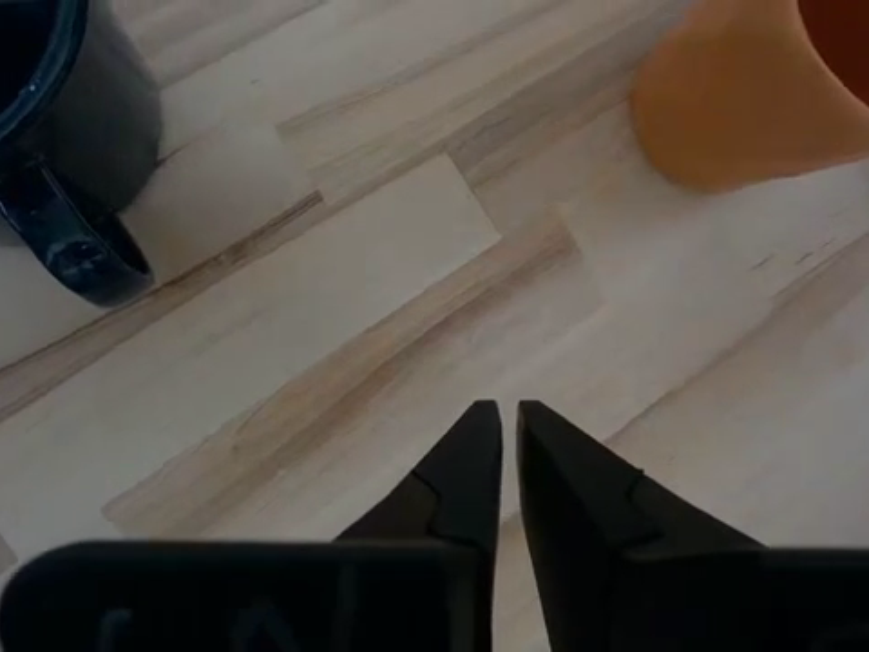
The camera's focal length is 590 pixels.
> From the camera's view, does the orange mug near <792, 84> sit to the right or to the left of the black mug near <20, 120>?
Right.
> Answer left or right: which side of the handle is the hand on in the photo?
Right.
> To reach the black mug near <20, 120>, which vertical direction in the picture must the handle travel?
Up.
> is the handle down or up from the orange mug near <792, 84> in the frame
Down.
